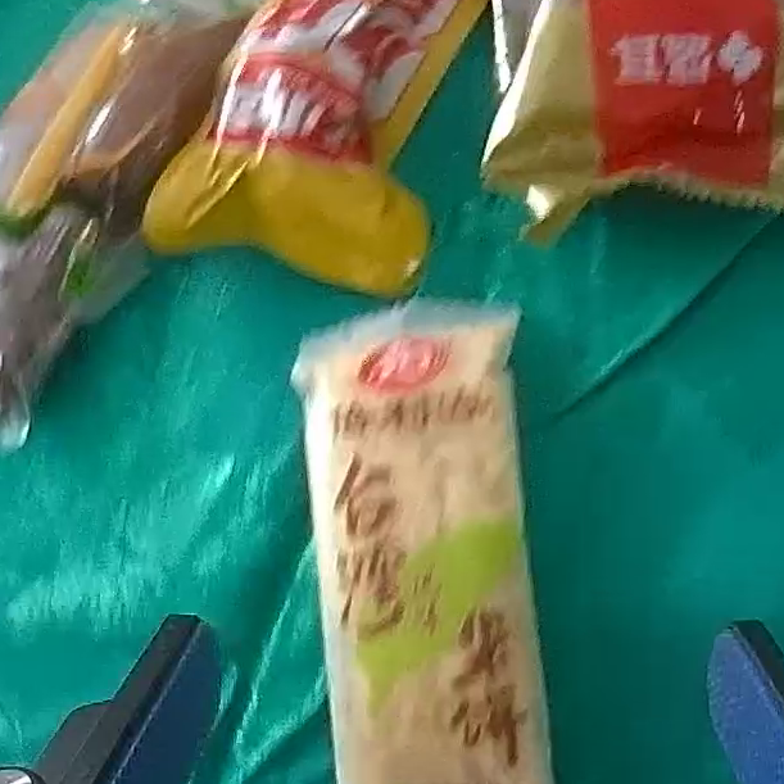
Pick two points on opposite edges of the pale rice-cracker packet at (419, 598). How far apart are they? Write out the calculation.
Real size ≈ 3.4 cm
Endpoints: (320, 612), (532, 583)
Size in pixels = √((532 - 320)² + (612 - 583)²) = 214 px
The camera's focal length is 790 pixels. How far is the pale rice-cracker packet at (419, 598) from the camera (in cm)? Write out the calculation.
Distance from the camera = focal length × real size / size in pixels = 790 × 3.4 / 214 = 12.6 cm
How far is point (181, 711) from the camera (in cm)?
9.8
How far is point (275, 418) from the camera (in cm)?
15.4
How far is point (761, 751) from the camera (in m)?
0.090
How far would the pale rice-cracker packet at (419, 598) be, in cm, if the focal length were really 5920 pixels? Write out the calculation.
Distance from the camera = focal length × real size / size in pixels = 5920 × 3.4 / 214 = 94.1 cm
